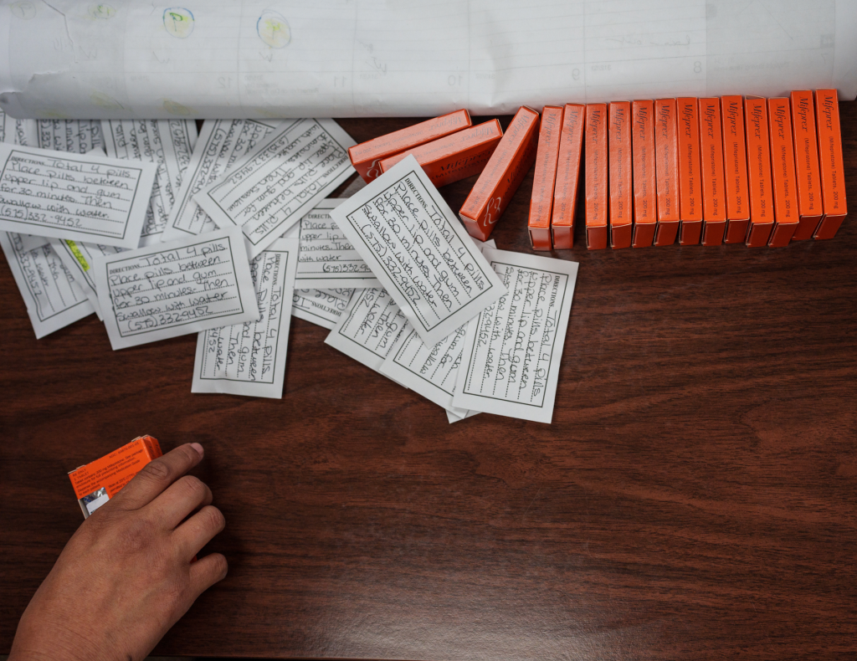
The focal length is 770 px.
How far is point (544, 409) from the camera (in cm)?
39.3
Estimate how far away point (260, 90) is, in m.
0.407
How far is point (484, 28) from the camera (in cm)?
39.5
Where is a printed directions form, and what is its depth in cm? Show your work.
Pixel: (418, 250)
Edges: (370, 183), (468, 319)
Apparent size = √((468 - 370)² + (319 - 183)²) = 168 px
Actual size ≈ 8.5 cm
Distance from the camera = focal length × actual size / apparent size = 770 × 8.5 / 168 = 39.0 cm
